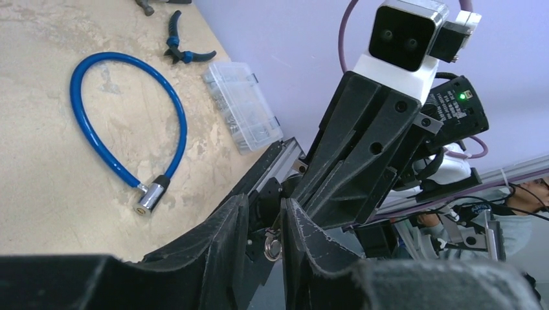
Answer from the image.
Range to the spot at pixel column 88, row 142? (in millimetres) 353 millimetres.
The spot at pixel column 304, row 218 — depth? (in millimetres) About 107 millimetres.
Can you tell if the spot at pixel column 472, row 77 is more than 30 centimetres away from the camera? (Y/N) Y
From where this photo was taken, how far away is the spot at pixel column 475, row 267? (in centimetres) The camera is 3.3 centimetres from the spot at pixel column 475, row 267.
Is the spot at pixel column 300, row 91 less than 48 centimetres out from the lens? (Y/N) N
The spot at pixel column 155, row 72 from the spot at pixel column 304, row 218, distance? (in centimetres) Approximately 46.3 centimetres.
